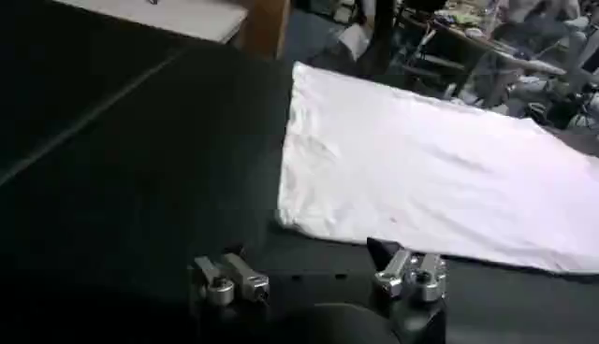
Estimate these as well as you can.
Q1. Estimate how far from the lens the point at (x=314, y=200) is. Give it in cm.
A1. Its depth is about 33.0 cm.

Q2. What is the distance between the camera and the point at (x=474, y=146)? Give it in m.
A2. Roughly 0.517 m from the viewpoint.

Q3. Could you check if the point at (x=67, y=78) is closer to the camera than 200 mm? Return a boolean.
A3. False

